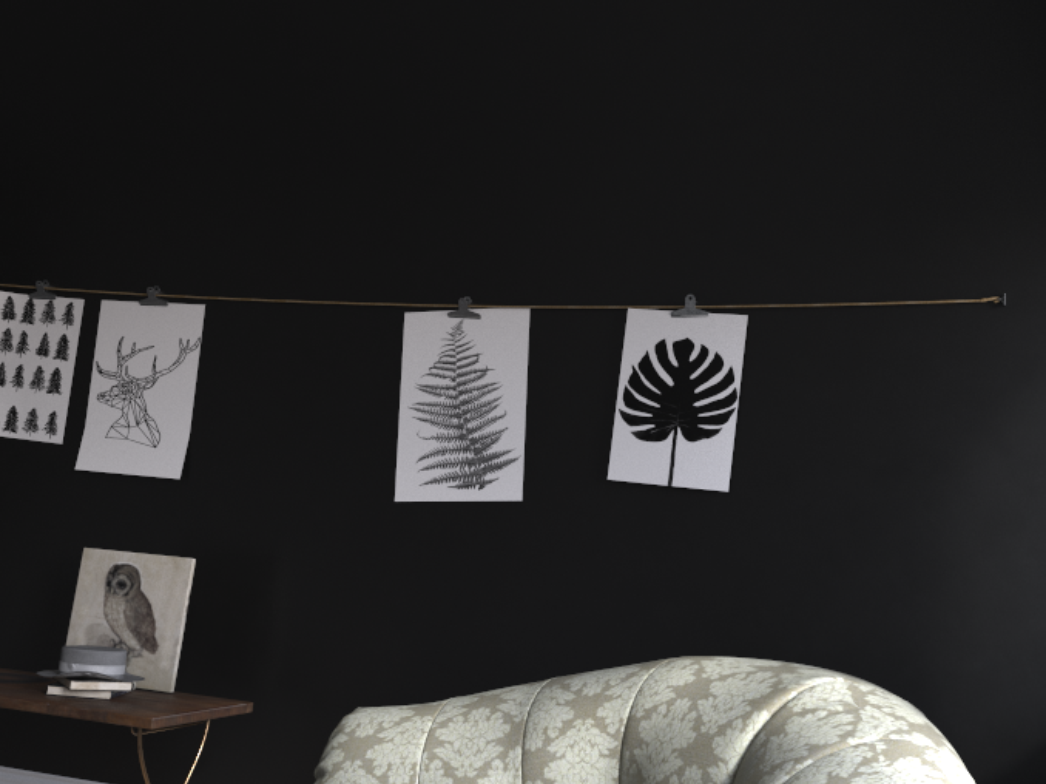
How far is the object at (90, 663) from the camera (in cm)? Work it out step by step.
Opposite edges: (40, 674), (139, 678)
Real size: about 31.0 cm
Size in pixels = sqrt((139 - 40)^2 + (678 - 674)^2) = 99 px
Focal length: about 1370 px
Distance = focal length * real size / size in pixels = 1370 * 31.0 / 99 = 429.0 cm
